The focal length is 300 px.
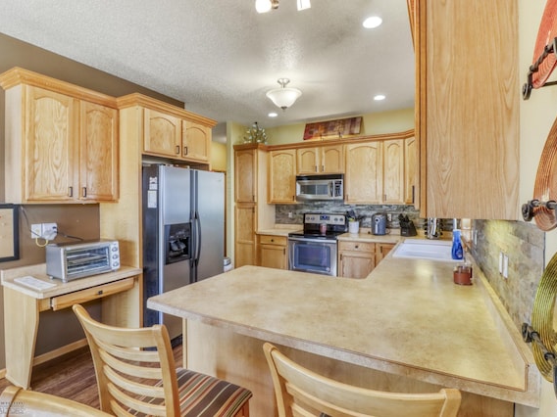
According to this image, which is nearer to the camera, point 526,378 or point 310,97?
point 526,378

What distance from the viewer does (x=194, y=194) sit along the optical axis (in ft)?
10.1

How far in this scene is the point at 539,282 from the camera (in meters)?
0.70

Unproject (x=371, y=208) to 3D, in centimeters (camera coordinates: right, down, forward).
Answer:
(141, -1, 449)

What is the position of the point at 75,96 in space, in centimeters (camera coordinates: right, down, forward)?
(-169, -94, 250)

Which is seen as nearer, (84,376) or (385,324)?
(385,324)

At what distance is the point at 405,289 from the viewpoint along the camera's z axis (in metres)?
1.61

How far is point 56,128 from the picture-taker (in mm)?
2393

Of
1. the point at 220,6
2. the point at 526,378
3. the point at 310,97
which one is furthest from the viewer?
the point at 310,97

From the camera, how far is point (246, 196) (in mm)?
4765

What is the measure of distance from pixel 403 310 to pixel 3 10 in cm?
311

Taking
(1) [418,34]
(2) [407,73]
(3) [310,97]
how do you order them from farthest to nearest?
(3) [310,97], (2) [407,73], (1) [418,34]

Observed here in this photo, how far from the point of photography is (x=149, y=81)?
3.20 m

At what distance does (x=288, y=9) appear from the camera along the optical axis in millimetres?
2017

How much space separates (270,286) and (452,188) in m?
1.02

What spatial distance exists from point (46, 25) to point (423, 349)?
10.2 ft

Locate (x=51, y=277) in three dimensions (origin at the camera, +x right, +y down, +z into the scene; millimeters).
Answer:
(-1812, 552, 2386)

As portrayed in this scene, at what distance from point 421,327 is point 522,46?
1007 mm

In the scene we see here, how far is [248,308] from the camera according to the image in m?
1.33

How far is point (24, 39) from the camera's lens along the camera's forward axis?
2421 millimetres

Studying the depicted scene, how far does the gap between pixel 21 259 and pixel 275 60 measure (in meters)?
2.75

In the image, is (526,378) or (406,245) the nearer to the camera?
(526,378)

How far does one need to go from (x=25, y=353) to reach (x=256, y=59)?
9.71 feet
